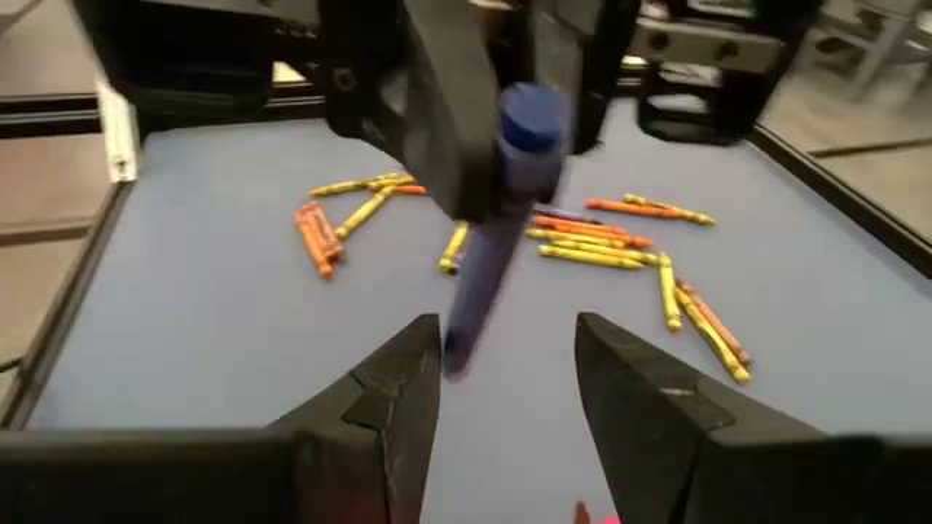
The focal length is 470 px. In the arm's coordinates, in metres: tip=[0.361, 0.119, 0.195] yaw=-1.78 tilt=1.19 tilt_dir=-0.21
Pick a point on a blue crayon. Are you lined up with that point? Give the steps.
Blue crayon: at (535, 106)
Going straight down, the gripper lands: below the image
Gap right in the image ≈ -0.001 m
Gap up in the image ≈ -0.013 m (measured parallel to the ground, though from here the point appears above the landing spot)
Image right, in the arm's axes = (cos(yaw), sin(yaw)) = (cos(-1.78), sin(-1.78)) = (-0.208, -0.978)
Image up, in the arm's axes = (-sin(yaw), cos(yaw)) = (0.978, -0.208)
Move = gap right × image right + gap up × image up = -0.001 × (-0.208, -0.978) + (-0.013) × (0.978, -0.208) = (-0.013, 0.004) m
New position = tip + move = (0.361, 0.119) + (-0.013, 0.004) = (0.348, 0.123) m
Distance to move = √((-0.013)² + 0.004²) = 0.014 m
Lined up (within 0.02 m)? 0.014 < 0.02, so yes
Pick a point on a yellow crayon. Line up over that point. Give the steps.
Yellow crayon: at (736, 370)
Going straight down, the gripper lands: below the image
Gap right in the image ≈ 0.190 m
Gap up in the image ≈ 0.132 m
Image right, in the arm's axes = (cos(yaw), sin(yaw)) = (cos(-1.78), sin(-1.78)) = (-0.208, -0.978)
Image up, in the arm's axes = (-sin(yaw), cos(yaw)) = (0.978, -0.208)
Move = gap right × image right + gap up × image up = 0.190 × (-0.208, -0.978) + 0.132 × (0.978, -0.208) = (0.090, -0.213) m
New position = tip + move = (0.361, 0.119) + (0.090, -0.213) = (0.451, -0.094) m
Distance to move = √(0.090² + (-0.213)²) = 0.231 m
Lined up already (within 0.02 m)? 0.231 ≥ 0.02, so no
